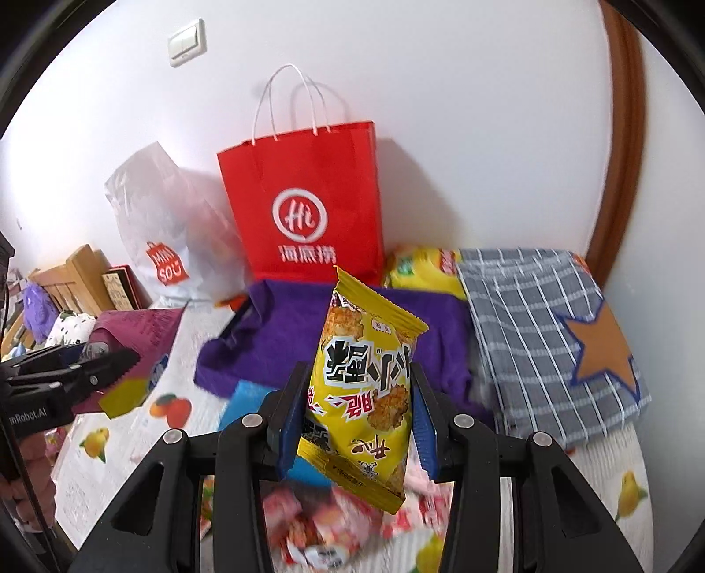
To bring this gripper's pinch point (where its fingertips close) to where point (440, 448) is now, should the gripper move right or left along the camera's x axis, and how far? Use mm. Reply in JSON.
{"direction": "right", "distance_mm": 22}

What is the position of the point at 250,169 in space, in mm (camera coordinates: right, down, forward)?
(-152, -183, 328)

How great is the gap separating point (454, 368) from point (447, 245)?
0.903 ft

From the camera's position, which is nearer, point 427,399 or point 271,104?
point 427,399

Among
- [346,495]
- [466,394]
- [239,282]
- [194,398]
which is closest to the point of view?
[346,495]

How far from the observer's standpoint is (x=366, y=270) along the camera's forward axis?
412 millimetres

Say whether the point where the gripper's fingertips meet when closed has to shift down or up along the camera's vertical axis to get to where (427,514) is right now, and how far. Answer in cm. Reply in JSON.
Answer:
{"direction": "down", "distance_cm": 14.7}

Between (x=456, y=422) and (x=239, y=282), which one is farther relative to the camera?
(x=239, y=282)

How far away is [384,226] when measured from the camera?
481 mm

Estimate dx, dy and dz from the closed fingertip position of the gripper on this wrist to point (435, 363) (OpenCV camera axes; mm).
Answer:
(97, 44, 198)

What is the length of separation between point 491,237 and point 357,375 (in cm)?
47.5

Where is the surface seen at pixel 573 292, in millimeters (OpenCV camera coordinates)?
(348, -11, 338)

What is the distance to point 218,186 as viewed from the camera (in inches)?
17.87

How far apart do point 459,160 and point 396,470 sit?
44.4 centimetres

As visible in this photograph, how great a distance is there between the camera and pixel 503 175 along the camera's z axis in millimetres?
382

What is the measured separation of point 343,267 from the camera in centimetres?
41.4

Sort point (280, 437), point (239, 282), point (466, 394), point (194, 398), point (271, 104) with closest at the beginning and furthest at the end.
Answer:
point (280, 437), point (466, 394), point (194, 398), point (271, 104), point (239, 282)

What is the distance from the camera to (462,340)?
12.60 inches

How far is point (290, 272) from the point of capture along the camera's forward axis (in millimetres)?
443

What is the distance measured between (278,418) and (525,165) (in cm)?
50.2

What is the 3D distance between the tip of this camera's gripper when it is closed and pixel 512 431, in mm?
196

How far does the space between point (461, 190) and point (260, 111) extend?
1.219ft

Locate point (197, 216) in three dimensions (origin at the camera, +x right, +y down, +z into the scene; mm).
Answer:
(-272, -141, 385)

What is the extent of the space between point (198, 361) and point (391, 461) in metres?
0.33

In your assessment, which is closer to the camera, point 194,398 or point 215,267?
point 194,398

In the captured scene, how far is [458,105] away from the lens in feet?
1.05

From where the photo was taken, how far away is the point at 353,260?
0.40 metres
